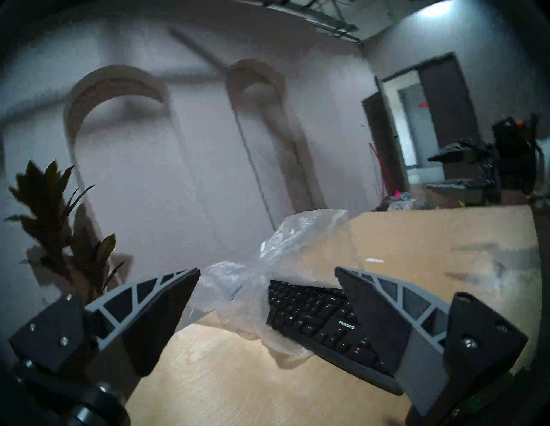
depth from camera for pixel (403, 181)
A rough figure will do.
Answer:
It's roughly 3.57m from the lens.
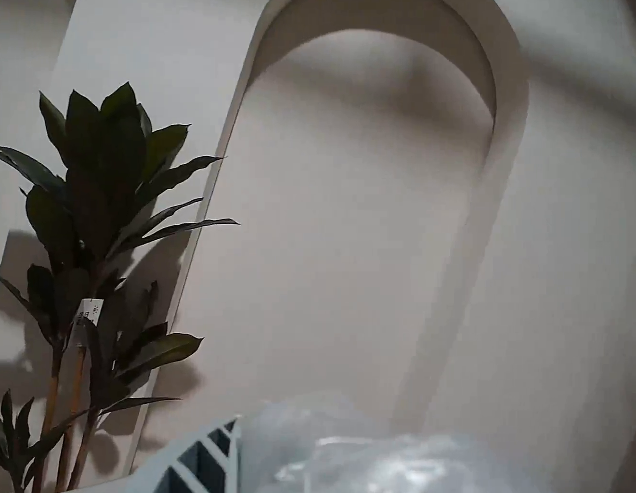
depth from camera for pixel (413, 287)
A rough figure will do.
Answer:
It's roughly 1.53m from the lens.
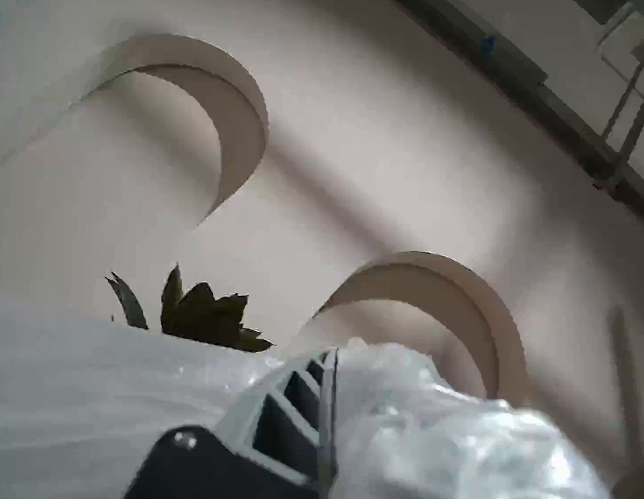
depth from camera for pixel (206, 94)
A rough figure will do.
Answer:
It's roughly 1.79m from the lens.
